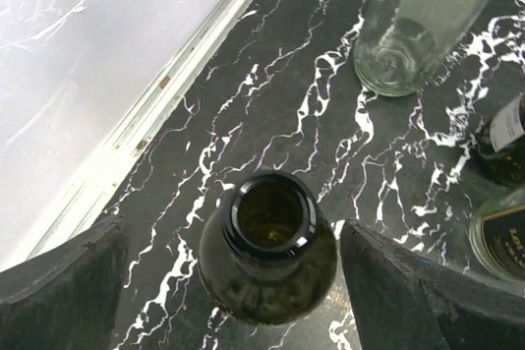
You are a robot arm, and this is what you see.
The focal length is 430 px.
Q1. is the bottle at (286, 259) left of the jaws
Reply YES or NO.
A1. NO

